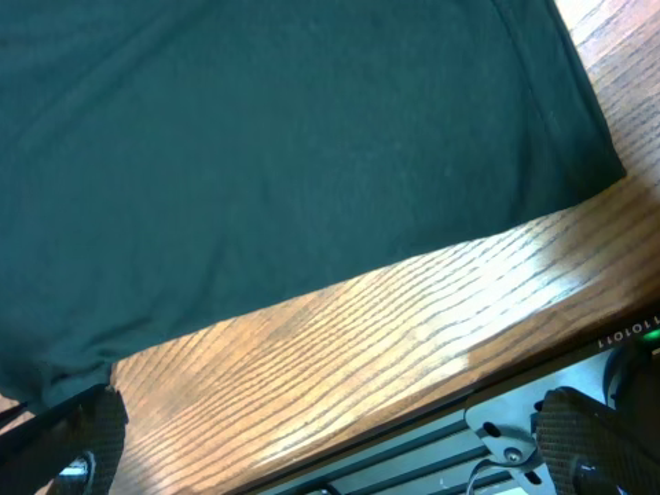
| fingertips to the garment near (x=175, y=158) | 23 centimeters |
